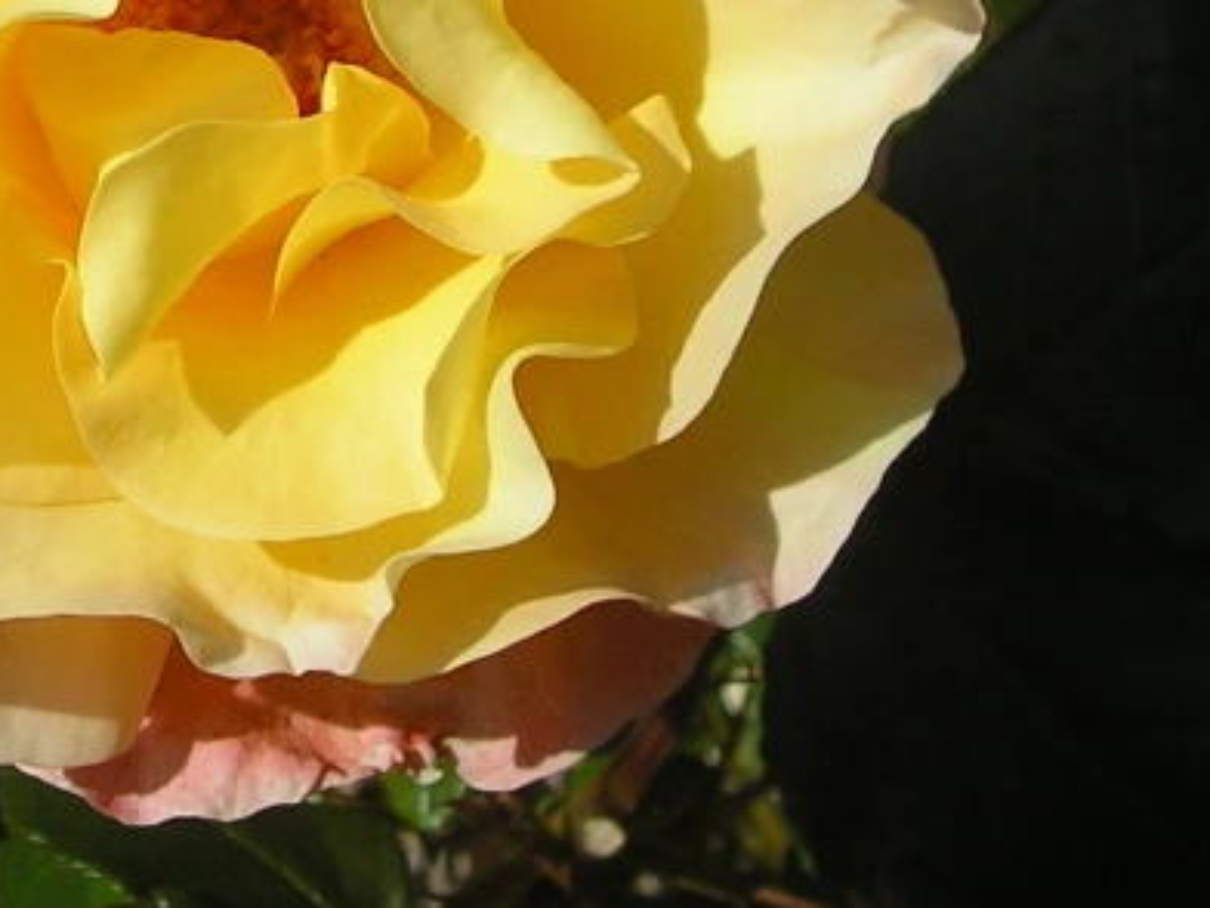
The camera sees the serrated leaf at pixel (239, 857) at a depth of 26.5 centimeters.
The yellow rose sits 21.3 centimeters from the camera.
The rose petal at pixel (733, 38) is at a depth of 20.4 centimeters.
